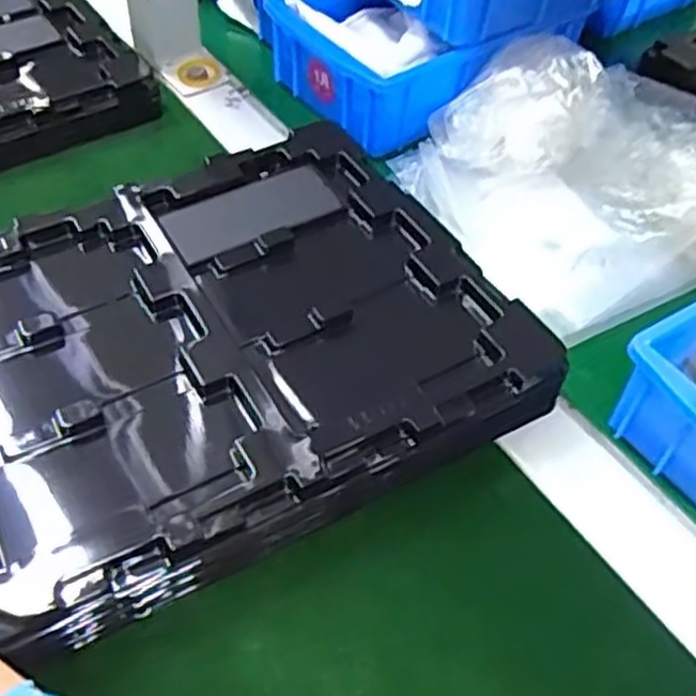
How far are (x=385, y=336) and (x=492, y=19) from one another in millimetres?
218

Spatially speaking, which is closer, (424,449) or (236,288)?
(424,449)

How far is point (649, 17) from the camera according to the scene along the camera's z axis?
0.64 meters

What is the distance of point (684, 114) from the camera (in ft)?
1.76

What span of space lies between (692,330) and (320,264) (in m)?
0.18

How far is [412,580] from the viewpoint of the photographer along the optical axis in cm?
34.7

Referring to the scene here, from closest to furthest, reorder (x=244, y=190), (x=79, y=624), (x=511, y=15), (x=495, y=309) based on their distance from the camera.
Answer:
(x=79, y=624), (x=495, y=309), (x=244, y=190), (x=511, y=15)

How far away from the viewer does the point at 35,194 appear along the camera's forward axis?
481 millimetres

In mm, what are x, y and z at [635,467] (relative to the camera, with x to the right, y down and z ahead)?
(133, 55, 389)

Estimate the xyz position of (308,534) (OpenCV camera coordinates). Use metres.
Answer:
(-0.018, 0.081, 0.350)

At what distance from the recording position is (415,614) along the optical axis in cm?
33.8

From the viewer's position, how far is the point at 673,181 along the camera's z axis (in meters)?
0.51

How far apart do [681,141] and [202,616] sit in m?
0.42

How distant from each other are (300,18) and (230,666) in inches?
15.64

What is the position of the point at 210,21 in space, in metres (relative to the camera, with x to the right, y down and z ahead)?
(-0.110, -0.261, 0.620)

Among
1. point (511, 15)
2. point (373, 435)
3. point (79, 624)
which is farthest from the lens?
point (511, 15)

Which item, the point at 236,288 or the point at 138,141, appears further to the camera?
the point at 138,141

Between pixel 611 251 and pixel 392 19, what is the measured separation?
240mm

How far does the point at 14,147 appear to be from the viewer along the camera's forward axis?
19.19 inches

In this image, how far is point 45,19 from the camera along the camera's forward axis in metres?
0.57

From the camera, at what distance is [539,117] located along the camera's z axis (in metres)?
0.48

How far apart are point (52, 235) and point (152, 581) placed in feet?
0.68

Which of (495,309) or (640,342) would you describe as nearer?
(640,342)
